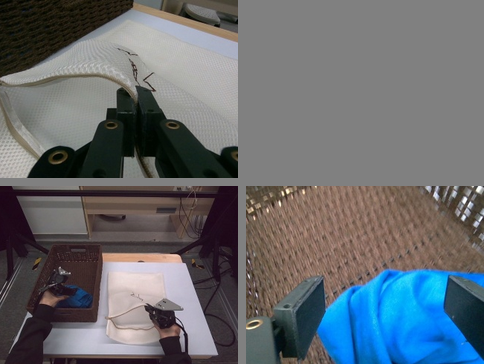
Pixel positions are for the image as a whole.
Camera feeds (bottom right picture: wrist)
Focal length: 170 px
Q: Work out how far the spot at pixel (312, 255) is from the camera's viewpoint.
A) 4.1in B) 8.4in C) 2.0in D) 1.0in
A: B) 8.4in
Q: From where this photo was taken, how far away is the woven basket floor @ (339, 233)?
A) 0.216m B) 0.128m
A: A) 0.216m
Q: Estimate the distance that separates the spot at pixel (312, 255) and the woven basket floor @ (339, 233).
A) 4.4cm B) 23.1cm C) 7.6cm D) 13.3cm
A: A) 4.4cm
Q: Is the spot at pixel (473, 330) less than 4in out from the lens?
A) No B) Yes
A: B) Yes
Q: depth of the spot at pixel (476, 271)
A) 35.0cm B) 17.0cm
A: B) 17.0cm
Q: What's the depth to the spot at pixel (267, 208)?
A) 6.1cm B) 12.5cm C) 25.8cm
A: C) 25.8cm
